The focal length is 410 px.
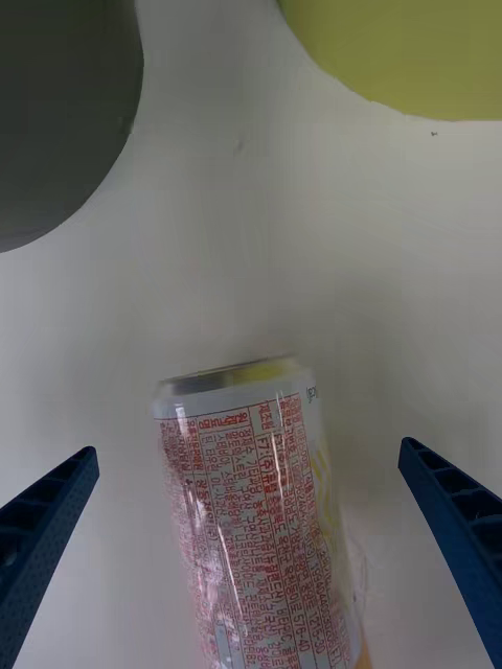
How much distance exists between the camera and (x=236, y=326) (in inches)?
6.23

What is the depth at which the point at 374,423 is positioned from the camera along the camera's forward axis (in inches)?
5.93

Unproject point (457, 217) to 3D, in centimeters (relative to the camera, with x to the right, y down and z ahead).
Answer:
(7.5, -4.3, 14.8)

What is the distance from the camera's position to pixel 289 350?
0.509 ft

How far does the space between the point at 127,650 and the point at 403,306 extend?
173mm

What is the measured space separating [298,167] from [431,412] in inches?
4.08

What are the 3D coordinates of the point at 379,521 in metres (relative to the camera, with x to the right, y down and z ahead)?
(0.048, 0.068, 0.150)

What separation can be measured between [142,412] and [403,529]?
107mm

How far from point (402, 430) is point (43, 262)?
0.157m

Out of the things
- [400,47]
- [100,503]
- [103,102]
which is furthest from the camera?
[100,503]

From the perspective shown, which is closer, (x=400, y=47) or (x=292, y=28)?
(x=400, y=47)

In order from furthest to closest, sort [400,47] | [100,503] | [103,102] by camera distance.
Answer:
1. [100,503]
2. [103,102]
3. [400,47]

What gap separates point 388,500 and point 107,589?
117mm

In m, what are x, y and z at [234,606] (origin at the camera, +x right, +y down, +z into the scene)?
(-0.004, 0.070, 0.105)

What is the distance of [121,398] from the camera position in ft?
0.539

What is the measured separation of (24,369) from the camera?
17.0 centimetres

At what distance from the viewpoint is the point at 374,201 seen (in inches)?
5.97

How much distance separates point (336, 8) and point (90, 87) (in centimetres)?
8.0

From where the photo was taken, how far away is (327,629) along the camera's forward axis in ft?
0.347

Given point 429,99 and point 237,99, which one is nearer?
point 429,99

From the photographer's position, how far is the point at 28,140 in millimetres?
122

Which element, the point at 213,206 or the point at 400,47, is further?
the point at 213,206

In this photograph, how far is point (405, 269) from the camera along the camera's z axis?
15.0 cm
